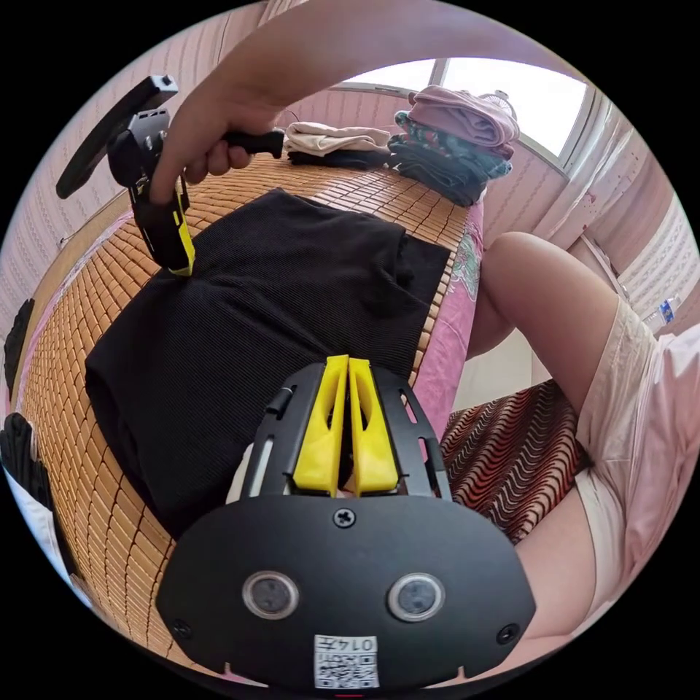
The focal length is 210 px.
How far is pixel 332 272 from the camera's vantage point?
202mm

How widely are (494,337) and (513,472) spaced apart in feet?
0.926

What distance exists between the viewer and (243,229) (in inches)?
8.41

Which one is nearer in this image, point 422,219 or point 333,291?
point 333,291

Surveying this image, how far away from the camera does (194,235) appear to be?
0.249 m

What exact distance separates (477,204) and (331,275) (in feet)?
1.956

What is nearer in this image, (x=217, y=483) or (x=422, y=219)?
(x=217, y=483)

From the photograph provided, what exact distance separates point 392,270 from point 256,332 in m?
0.156

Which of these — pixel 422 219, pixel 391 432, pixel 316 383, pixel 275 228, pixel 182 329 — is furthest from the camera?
pixel 422 219

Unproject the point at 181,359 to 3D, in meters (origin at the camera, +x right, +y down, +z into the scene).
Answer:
(-0.152, 0.004, 0.143)

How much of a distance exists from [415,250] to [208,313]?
0.262 m

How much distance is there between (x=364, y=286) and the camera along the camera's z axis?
0.661 feet

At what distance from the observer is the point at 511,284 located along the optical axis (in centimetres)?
29.5

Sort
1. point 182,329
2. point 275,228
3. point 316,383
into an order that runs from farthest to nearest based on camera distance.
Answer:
point 275,228
point 182,329
point 316,383

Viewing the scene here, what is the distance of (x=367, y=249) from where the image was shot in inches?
8.78

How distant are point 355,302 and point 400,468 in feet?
0.516

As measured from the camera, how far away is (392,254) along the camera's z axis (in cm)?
21.9

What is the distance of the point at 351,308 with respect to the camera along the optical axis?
0.189m

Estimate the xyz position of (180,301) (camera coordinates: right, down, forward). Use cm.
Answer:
(-18.1, -5.5, 16.4)

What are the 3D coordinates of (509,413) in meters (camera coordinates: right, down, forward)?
(0.326, 0.122, 0.346)

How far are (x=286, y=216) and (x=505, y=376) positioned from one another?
131.5 centimetres

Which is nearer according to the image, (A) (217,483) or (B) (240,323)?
(A) (217,483)

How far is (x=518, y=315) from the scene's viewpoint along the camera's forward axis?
30.0cm
